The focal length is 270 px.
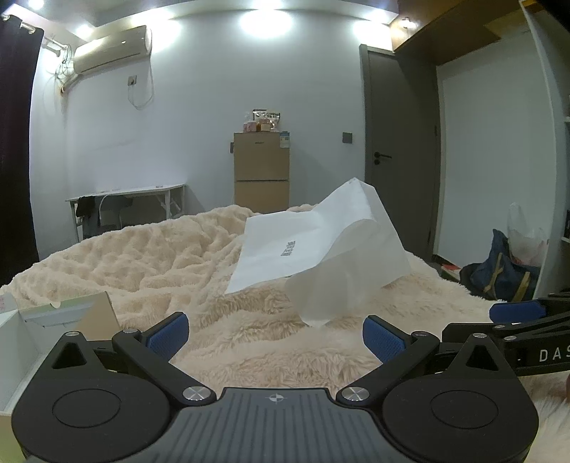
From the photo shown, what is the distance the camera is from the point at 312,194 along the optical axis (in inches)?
93.25

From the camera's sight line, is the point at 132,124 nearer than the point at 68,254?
No

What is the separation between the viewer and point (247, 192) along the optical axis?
6.267ft

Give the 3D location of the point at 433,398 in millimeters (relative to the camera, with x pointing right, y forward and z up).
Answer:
(41, 53, -37)

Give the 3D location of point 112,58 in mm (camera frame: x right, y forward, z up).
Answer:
(-1737, 1869, 2101)

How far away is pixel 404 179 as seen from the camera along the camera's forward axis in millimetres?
2295

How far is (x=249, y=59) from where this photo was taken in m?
2.009

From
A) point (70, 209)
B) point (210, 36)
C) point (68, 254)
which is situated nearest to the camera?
point (68, 254)

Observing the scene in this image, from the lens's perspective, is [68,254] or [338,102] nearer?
[68,254]

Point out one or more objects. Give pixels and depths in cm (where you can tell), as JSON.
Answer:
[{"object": "grey door", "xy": [399, 142], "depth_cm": 219.4}, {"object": "brown cabinet", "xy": [261, 171], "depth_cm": 186.8}, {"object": "fluffy cream blanket", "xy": [143, 264], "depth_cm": 82.2}, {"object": "open cardboard box", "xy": [82, 313]}, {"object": "white shopping bag", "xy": [321, 246]}]

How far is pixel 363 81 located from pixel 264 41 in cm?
102.7

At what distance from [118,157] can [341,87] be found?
90.16 inches

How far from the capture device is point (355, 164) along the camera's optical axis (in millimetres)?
2293

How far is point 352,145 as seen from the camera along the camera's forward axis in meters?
2.245

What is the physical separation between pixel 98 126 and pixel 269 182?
2034 millimetres

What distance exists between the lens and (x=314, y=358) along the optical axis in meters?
0.185

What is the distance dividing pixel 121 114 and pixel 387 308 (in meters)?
2.920

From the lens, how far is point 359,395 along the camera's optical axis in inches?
2.40
